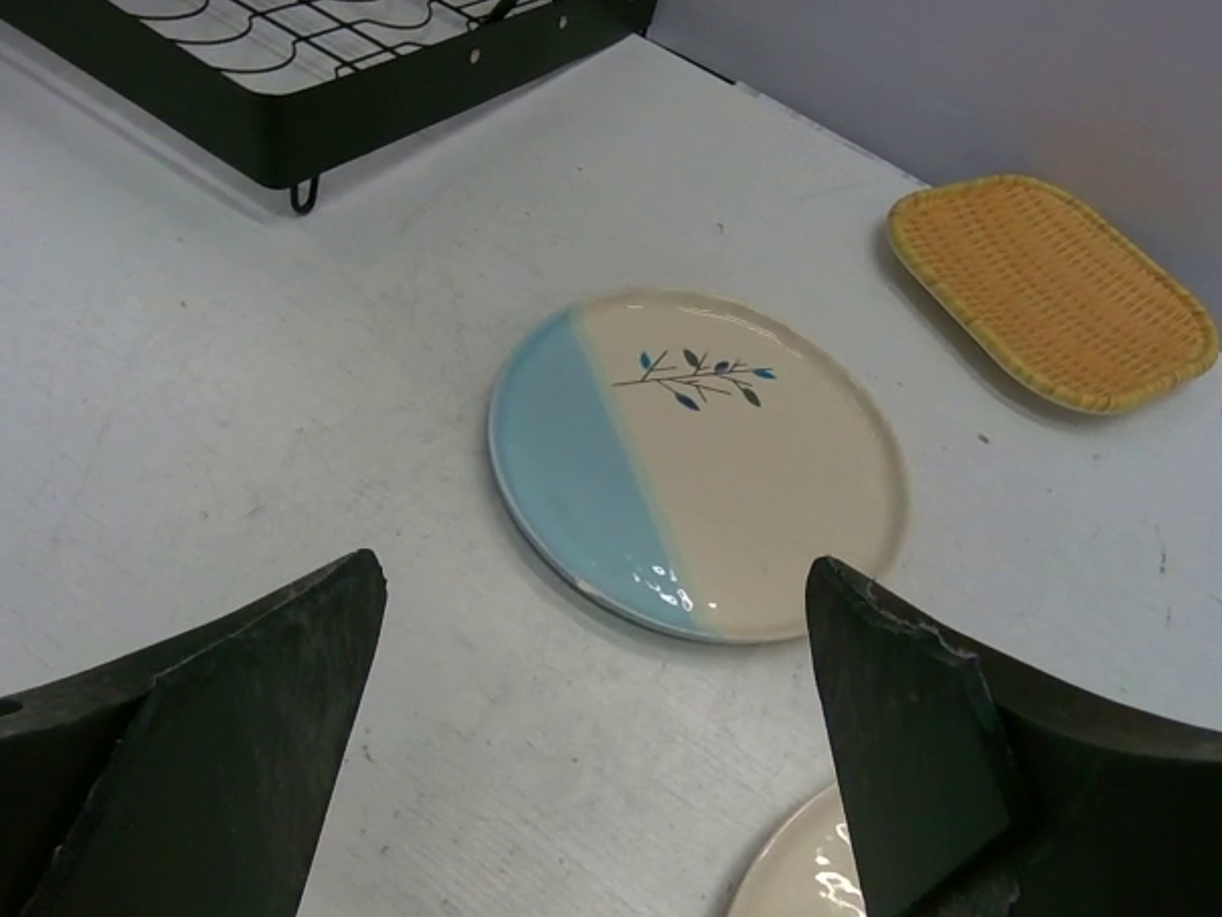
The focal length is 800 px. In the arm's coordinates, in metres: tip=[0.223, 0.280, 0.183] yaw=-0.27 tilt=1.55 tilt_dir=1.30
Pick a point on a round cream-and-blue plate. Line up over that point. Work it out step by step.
Round cream-and-blue plate: pixel (686, 454)
Where the gripper would land: (515, 819)
Error right in the image ≈ 0.065 m
Error up in the image ≈ 0.169 m
Image right, in the arm's axes = (cos(yaw), sin(yaw)) = (cos(-0.27), sin(-0.27)) = (0.964, -0.267)
Image up, in the arm's axes = (-sin(yaw), cos(yaw)) = (0.267, 0.964)
Move = error right × image right + error up × image up = 0.065 × (0.964, -0.267) + 0.169 × (0.267, 0.964) = (0.108, 0.146) m
Goal = tip + move = (0.223, 0.280) + (0.108, 0.146) = (0.331, 0.426) m
Distance to move = √(0.108² + 0.146²) = 0.182 m
Already lined up (within 0.02 m)? 0.182 ≥ 0.02, so no
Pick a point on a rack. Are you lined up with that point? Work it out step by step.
Rack: pixel (330, 92)
Where the gripper would land: (515, 819)
Error right in the image ≈ -0.129 m
Error up in the image ≈ 0.315 m
Image right, in the arm's axes = (cos(yaw), sin(yaw)) = (cos(-0.27), sin(-0.27)) = (0.964, -0.267)
Image up, in the arm's axes = (-sin(yaw), cos(yaw)) = (0.267, 0.964)
Move = error right × image right + error up × image up = -0.129 × (0.964, -0.267) + 0.315 × (0.267, 0.964) = (-0.040, 0.338) m
Goal = tip + move = (0.223, 0.280) + (-0.040, 0.338) = (0.183, 0.618) m
Distance to move = √((-0.040)² + 0.338²) = 0.340 m
Lined up (within 0.02 m)? 0.340 ≥ 0.02, so no
